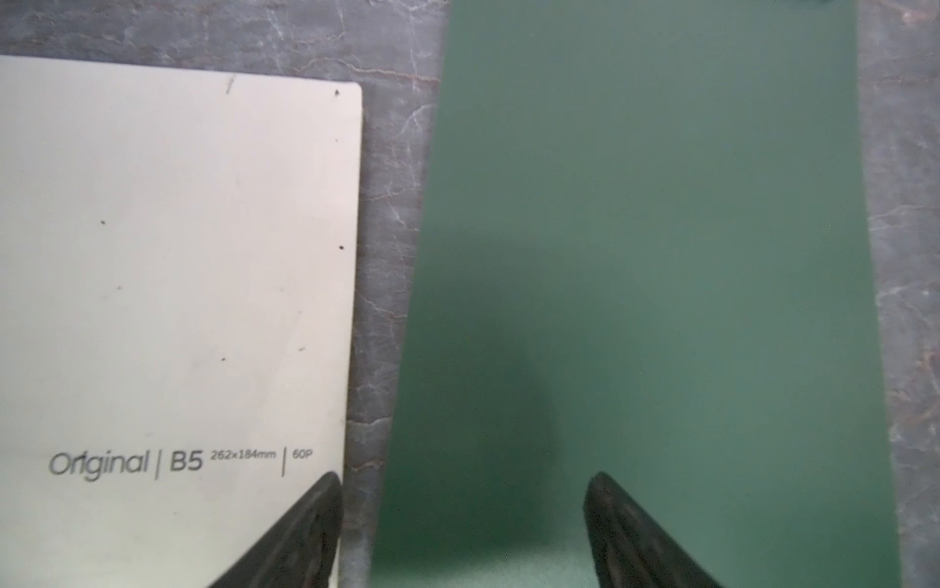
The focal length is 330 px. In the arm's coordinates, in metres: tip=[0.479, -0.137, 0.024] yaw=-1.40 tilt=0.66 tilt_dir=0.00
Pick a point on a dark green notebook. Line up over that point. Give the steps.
Dark green notebook: at (644, 325)
Spot straight below the gripper: (461, 465)
Offset right in the picture ≈ 0.068 m
Offset up in the picture ≈ 0.045 m
Picture right, in the arm's axes = (cos(yaw), sin(yaw)) = (cos(-1.40), sin(-1.40)) = (0.170, -0.985)
Picture up, in the arm's axes = (-sin(yaw), cos(yaw)) = (0.985, 0.170)
Move = offset right × picture right + offset up × picture up = 0.068 × (0.170, -0.985) + 0.045 × (0.985, 0.170) = (0.056, -0.059) m
Target = tip + move = (0.479, -0.137) + (0.056, -0.059) = (0.535, -0.196) m
Distance to move = √(0.056² + (-0.059)²) = 0.081 m
Already lined up (within 0.02 m)? 0.081 ≥ 0.02, so no
